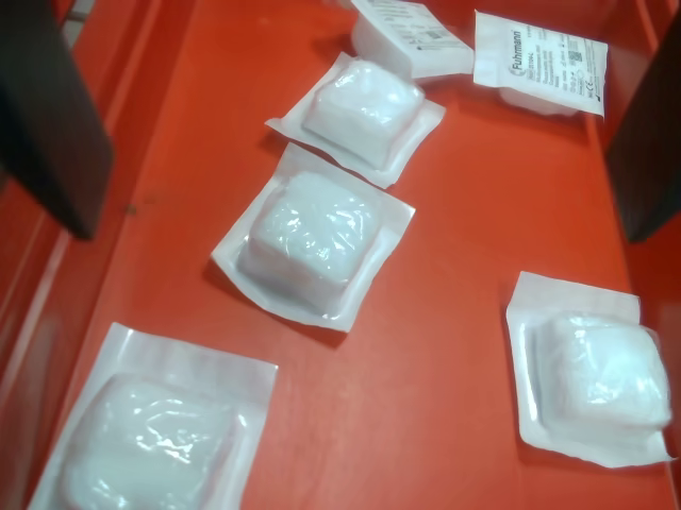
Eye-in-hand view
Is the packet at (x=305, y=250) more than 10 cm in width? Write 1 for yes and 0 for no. 0
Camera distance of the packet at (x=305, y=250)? Maybe 27.5 cm.
